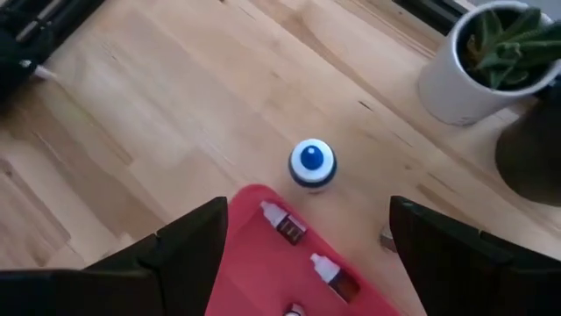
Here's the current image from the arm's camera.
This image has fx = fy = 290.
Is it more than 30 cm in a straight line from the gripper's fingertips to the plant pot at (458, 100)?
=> No.
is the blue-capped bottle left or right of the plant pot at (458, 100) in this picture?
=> Left.
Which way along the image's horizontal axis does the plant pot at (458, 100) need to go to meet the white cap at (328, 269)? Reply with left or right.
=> Left.
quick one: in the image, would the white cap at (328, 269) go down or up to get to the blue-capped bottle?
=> Up.
